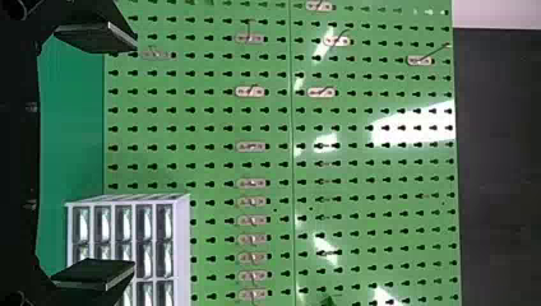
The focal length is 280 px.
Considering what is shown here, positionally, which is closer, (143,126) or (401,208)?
(143,126)

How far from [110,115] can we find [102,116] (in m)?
0.018

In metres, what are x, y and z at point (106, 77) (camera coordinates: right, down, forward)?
(-0.427, -0.205, 0.716)

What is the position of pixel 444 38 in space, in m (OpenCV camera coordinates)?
(0.526, -0.349, 0.819)

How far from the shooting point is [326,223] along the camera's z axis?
766mm

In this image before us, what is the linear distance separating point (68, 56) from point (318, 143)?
0.619m

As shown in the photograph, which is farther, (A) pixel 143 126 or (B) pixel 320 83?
(B) pixel 320 83

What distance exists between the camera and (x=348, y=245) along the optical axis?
770 mm

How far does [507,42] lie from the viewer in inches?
35.53

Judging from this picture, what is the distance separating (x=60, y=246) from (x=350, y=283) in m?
0.703

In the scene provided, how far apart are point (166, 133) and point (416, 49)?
0.758m

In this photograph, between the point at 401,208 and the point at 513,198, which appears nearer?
the point at 401,208

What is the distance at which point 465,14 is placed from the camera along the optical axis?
3.072ft

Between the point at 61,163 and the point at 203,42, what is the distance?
448mm

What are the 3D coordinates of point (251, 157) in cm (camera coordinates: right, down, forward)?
(-4.7, 0.6, 74.9)

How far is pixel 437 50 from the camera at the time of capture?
2.439ft

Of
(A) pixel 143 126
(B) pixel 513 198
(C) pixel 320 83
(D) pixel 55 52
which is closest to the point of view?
(D) pixel 55 52

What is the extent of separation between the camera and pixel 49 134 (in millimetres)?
512

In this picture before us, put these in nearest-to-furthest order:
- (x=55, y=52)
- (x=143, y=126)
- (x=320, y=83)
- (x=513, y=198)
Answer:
1. (x=55, y=52)
2. (x=143, y=126)
3. (x=320, y=83)
4. (x=513, y=198)

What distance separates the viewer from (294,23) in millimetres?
776

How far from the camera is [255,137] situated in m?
0.752

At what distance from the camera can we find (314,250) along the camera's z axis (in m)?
0.759

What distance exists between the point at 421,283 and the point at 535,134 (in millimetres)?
633
